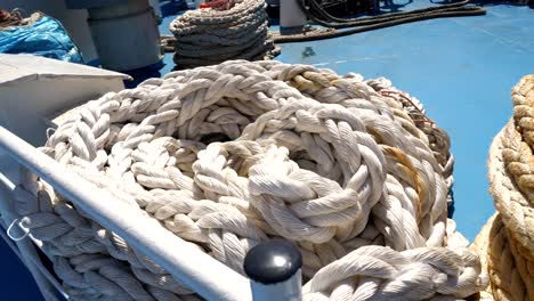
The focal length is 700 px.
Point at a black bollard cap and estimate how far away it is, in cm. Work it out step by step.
Location: (273, 261)
Edge pixels: (244, 267), (301, 257)
Span in pixels = √((301 - 244)² + (267 - 257)²) = 58 px
Real span ≈ 7.5 cm
Distance from the camera = focal length × real span / span in pixels = 700 × 7.5 / 58 = 90.5 cm
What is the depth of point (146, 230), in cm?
112.3
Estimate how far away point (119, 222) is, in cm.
116.4
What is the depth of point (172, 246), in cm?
107.6
